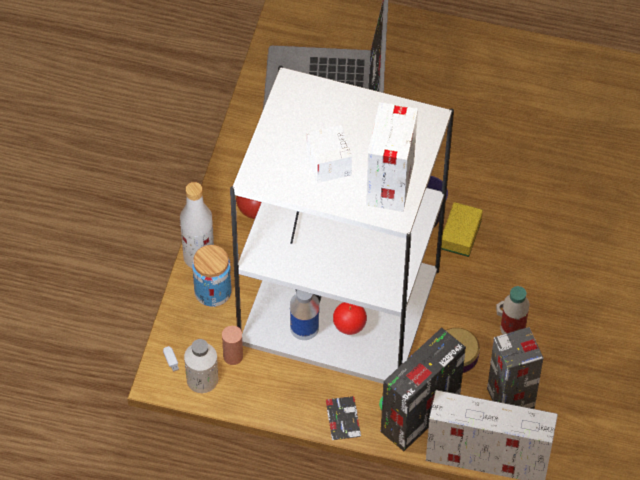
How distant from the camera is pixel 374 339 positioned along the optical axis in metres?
4.321

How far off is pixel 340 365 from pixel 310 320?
10.5cm

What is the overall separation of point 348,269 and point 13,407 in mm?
1307

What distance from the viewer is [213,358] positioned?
4.210m

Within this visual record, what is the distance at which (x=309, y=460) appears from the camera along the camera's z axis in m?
5.069

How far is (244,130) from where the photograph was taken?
15.097ft

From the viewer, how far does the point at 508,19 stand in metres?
5.741

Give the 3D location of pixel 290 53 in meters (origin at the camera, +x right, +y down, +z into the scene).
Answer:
(-0.060, -0.381, 4.692)

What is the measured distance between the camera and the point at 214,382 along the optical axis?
4.265 m

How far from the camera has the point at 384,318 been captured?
434.7cm

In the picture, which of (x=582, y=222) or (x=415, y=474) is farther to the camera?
(x=415, y=474)

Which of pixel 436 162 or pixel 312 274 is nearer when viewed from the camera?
pixel 312 274

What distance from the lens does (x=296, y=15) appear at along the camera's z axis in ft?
15.619

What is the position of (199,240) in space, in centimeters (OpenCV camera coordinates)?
(-22.7, 0.1, 433.8)

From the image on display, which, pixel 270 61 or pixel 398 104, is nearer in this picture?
pixel 398 104

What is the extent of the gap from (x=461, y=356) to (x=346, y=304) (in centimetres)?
28.1

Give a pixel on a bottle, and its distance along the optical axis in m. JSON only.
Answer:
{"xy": [195, 223], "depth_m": 4.298}

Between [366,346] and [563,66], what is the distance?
787mm

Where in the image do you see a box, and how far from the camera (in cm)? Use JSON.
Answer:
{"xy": [420, 387], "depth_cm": 406.3}
